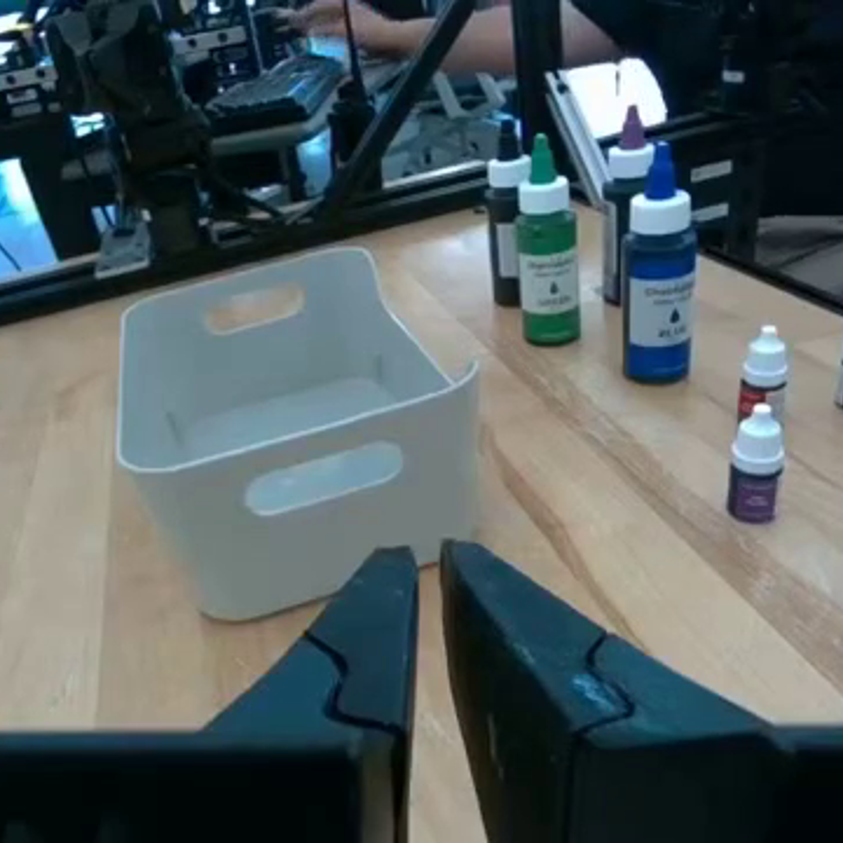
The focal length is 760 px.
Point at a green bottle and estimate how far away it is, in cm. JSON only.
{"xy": [544, 223], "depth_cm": 42.9}
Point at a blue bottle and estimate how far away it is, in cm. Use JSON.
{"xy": [659, 272], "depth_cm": 37.6}
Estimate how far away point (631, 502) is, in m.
0.330
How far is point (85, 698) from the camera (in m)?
0.291
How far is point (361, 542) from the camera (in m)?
0.297
